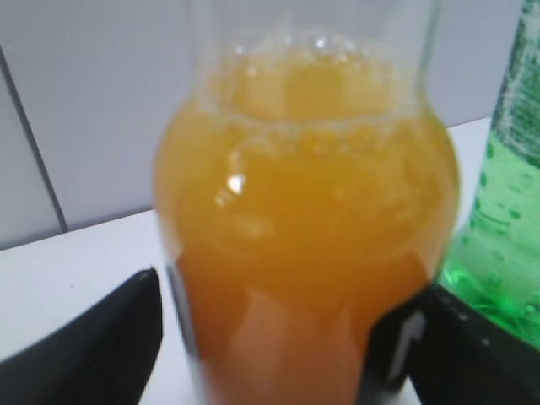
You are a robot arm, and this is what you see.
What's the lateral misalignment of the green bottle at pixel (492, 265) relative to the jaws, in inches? Right by 3.1 inches
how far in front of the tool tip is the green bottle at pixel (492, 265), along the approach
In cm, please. Approximately 3.5 centimetres
